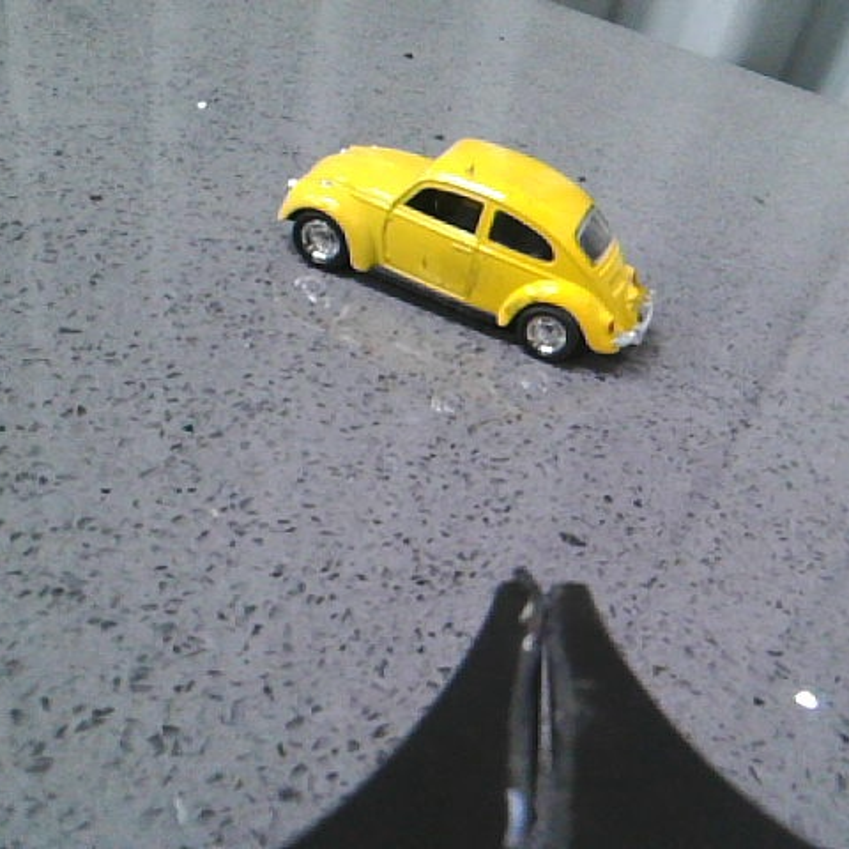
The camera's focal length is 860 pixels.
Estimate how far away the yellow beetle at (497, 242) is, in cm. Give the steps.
Actual span ≈ 10.6 cm
Edges: (313, 166), (652, 306)
Apparent span = √((652 - 313)² + (306 - 166)²) = 367 px
Depth = focal length · actual span / apparent span = 860 · 10.6 / 367 = 24.8 cm
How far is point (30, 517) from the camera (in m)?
0.160
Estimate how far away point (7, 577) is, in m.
0.149
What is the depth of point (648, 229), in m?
0.343
